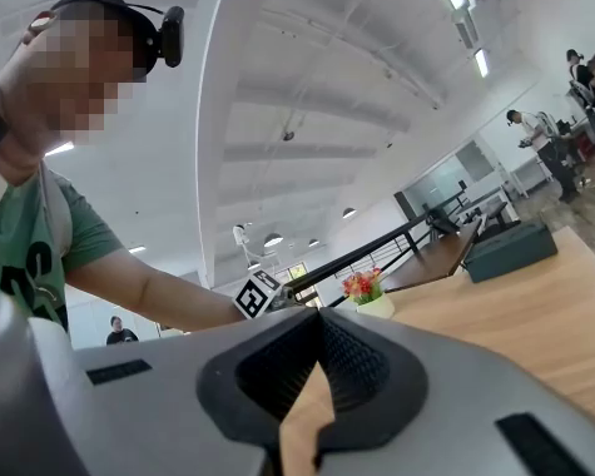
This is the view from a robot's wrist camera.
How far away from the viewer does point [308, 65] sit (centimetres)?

Depth: 214.2 centimetres.

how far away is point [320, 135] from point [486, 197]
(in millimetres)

3651 millimetres

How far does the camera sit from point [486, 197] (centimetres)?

Point [486, 197] sits about 192.8 centimetres away.

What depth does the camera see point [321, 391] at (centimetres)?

36.8 centimetres.

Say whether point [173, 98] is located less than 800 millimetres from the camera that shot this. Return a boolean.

false

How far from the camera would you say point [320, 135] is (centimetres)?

It's 408.3 centimetres away.

